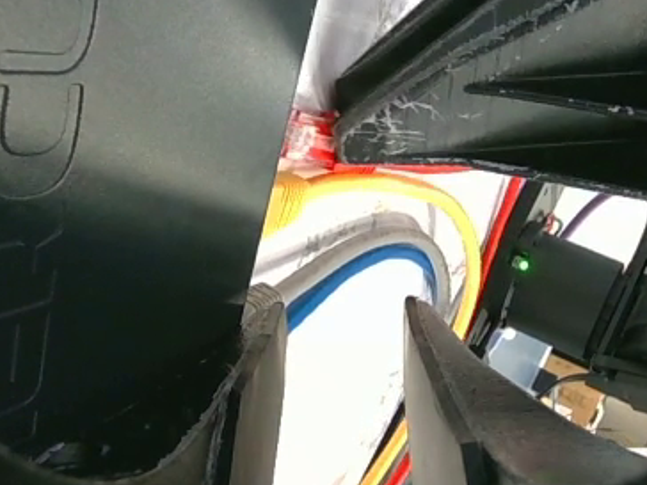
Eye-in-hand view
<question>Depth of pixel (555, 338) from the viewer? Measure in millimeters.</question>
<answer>396 mm.</answer>
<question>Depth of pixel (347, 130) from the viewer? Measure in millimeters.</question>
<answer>164 mm.</answer>
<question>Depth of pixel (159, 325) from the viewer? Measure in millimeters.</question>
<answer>110 mm.</answer>
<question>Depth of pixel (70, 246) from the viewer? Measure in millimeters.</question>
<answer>88 mm.</answer>
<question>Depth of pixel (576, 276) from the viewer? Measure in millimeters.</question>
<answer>390 mm.</answer>
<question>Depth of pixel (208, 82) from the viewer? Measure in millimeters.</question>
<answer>97 mm.</answer>
